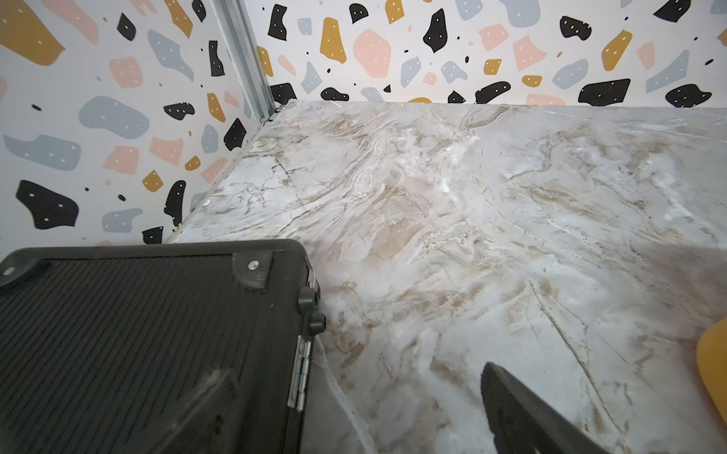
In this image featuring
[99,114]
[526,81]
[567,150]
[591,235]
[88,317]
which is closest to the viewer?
[88,317]

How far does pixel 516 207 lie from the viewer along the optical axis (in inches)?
9.56

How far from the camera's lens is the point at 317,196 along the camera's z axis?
27.6 cm

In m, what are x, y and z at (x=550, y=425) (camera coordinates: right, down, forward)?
(0.048, 0.045, 0.064)

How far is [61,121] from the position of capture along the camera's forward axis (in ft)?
0.718

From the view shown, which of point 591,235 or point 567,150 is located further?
point 567,150

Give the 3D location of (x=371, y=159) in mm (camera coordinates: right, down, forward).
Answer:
(15, -86, 309)

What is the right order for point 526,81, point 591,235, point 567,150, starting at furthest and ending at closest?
1. point 526,81
2. point 567,150
3. point 591,235

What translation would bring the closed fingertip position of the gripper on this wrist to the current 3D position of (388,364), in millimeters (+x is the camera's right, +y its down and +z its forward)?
(19, 28, 72)

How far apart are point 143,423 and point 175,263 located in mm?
78

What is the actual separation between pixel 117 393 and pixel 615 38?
1.846ft

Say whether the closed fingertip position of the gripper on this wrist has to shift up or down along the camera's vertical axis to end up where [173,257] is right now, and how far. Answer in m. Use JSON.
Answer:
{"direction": "up", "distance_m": 0.038}

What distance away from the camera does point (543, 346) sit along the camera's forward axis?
0.166m

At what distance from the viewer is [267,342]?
12.0 centimetres

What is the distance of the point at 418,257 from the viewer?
0.217 meters

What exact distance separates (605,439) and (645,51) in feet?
1.443

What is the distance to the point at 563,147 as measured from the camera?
0.295 m

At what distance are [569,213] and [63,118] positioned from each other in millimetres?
454

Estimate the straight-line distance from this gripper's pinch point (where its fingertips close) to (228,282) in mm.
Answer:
89

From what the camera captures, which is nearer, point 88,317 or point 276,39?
point 88,317

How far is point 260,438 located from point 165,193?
1.029 feet

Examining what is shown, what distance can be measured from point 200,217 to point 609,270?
1.208 ft

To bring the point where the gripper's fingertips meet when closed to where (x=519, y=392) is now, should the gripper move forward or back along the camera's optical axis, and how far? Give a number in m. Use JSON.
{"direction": "back", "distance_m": 0.020}

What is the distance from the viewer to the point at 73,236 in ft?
0.760

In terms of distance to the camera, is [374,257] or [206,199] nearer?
[374,257]

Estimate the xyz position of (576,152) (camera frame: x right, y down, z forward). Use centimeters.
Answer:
(24.6, -8.9, 28.8)

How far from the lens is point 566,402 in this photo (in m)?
0.147
